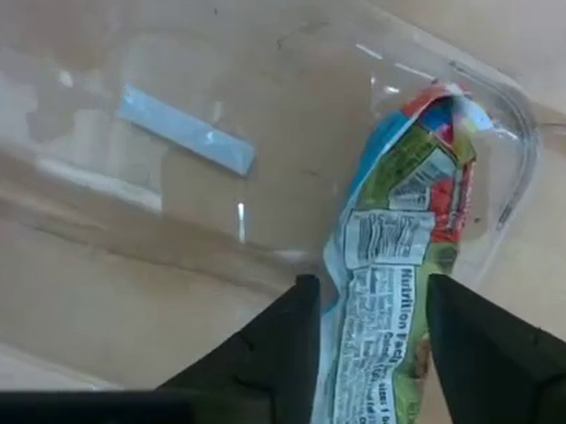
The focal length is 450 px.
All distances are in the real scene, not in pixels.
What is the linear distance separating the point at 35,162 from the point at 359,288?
0.351 feet

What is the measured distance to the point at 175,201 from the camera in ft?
0.487

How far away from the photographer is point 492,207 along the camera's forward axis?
14.1cm

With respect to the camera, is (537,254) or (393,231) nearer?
(393,231)

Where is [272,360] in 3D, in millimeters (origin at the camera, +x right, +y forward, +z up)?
(-1, 66, -22)

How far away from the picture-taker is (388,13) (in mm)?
130

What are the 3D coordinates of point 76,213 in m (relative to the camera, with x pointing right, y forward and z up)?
(-0.065, 0.152, -0.001)

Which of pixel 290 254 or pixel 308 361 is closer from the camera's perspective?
pixel 308 361

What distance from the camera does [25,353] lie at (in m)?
0.165

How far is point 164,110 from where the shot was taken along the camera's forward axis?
0.467 ft

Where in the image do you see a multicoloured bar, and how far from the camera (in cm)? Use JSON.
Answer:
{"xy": [394, 308], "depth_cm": 12.2}

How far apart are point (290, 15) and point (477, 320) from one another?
0.101 metres

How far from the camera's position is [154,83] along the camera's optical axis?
0.461 ft

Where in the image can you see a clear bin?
[70, 158]

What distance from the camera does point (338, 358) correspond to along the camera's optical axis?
0.408 feet

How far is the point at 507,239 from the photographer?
14.3 centimetres

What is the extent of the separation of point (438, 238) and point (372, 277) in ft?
0.069

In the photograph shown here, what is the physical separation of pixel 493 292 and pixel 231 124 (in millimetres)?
104

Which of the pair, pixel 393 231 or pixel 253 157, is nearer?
pixel 393 231
